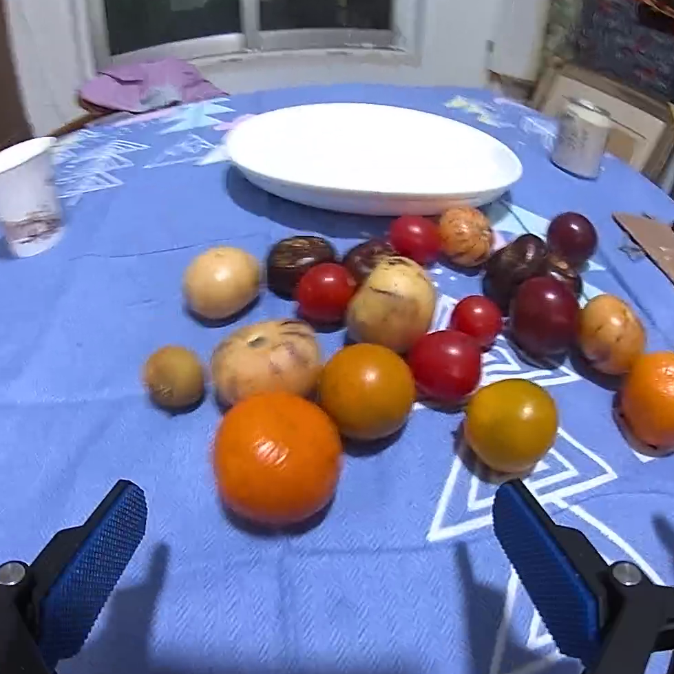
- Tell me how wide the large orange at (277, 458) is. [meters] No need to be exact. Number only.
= 0.04
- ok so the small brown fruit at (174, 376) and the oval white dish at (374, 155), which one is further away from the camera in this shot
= oval white dish
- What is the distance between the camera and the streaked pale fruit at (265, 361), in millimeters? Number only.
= 158
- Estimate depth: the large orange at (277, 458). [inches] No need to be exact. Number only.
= 5
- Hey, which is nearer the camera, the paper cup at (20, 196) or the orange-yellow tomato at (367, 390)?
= orange-yellow tomato
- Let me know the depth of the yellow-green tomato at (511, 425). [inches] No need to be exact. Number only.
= 6
